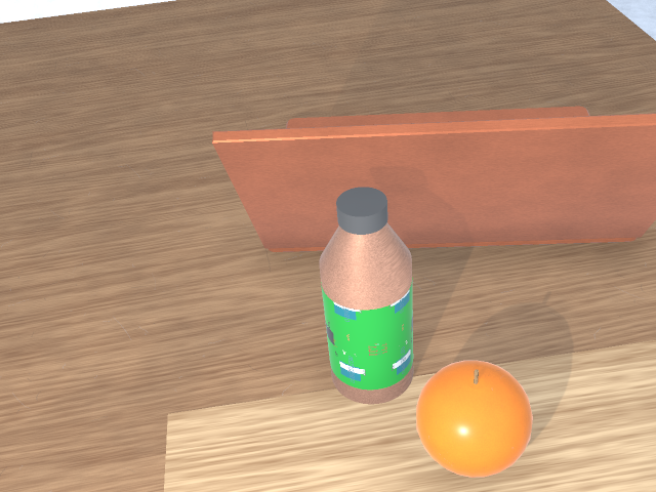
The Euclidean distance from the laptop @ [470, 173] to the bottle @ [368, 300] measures 12 cm.
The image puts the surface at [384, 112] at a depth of 83 cm.
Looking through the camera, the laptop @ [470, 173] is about 51 cm away.
